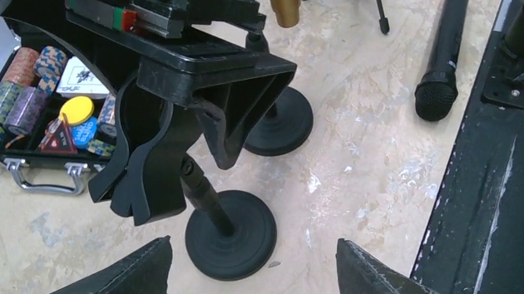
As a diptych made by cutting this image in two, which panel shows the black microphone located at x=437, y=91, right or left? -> right
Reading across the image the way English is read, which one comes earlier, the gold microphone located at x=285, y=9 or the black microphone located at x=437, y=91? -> the gold microphone
